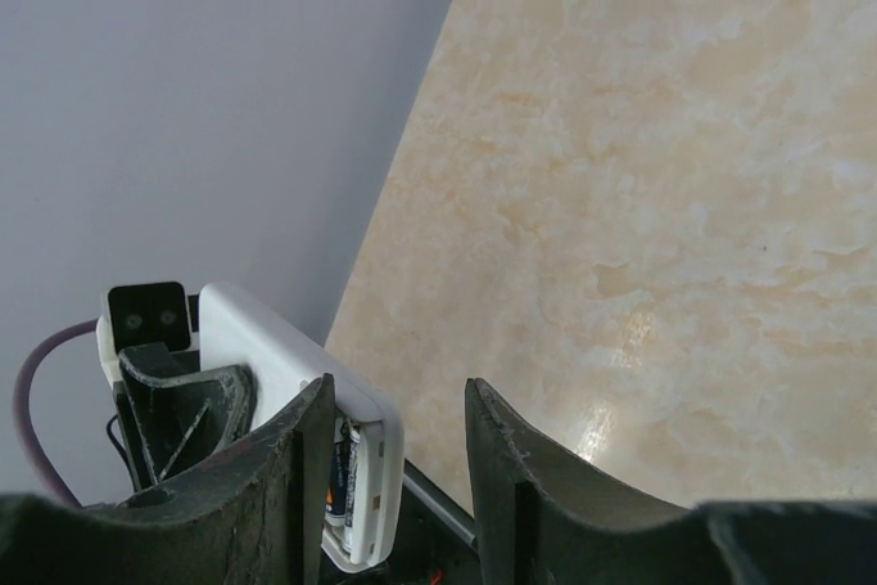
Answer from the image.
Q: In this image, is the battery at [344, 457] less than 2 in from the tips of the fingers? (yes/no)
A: Yes.
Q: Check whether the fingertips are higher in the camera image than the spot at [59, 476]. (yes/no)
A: Yes.
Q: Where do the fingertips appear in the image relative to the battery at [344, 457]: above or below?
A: Above.
